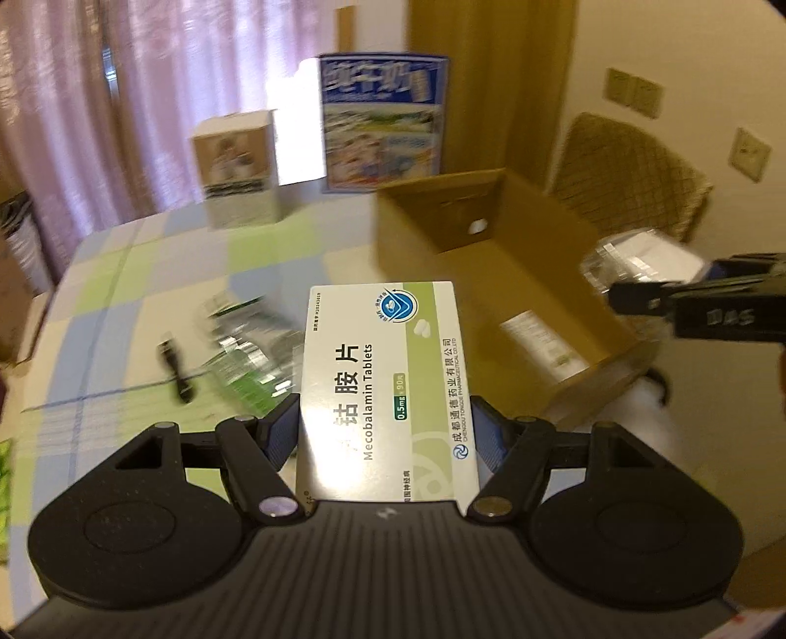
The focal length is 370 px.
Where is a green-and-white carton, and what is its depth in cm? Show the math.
Location: (386, 426)
Endpoints: (301, 392), (468, 397)
Size in pixels = sqrt((468 - 301)**2 + (397 - 392)**2) = 167 px
Actual size ~ 6.6 cm
Distance = focal length * actual size / size in pixels = 370 * 6.6 / 167 = 14.6 cm
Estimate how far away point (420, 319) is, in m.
0.160
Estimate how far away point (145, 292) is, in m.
0.472
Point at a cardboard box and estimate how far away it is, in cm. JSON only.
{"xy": [233, 147], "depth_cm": 49.8}
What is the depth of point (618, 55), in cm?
59.9
